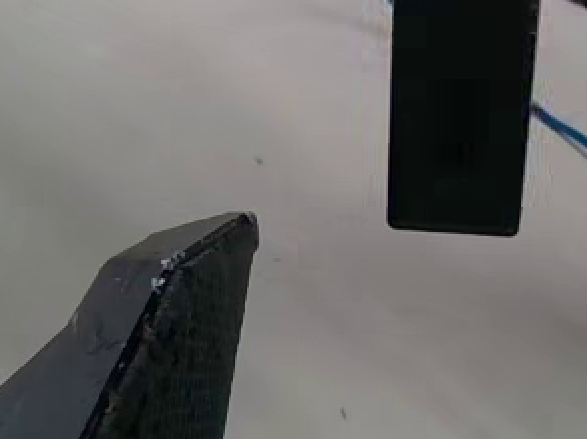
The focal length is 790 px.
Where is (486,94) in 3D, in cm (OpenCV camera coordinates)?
(3.2, -2.1, 12.9)

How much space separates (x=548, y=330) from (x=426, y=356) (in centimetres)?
6.1

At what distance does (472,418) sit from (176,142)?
0.131 meters

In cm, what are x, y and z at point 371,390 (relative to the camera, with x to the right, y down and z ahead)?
(2.3, 5.1, 23.6)

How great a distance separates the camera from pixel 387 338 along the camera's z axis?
0.251 m

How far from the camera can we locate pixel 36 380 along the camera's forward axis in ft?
0.229

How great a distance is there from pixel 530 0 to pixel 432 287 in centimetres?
16.4

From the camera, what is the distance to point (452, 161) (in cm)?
13.5

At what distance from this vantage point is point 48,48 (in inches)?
10.45

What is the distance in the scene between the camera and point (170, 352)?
0.076m

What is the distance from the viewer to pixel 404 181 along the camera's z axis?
13.7 centimetres

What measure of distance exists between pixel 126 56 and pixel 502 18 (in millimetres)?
186

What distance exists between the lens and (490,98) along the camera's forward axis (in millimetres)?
129

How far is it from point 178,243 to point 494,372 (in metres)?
0.198

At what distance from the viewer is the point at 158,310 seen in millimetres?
75

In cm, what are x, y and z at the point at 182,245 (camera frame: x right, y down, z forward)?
(-1.1, 0.3, 8.6)

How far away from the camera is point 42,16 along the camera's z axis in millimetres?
274
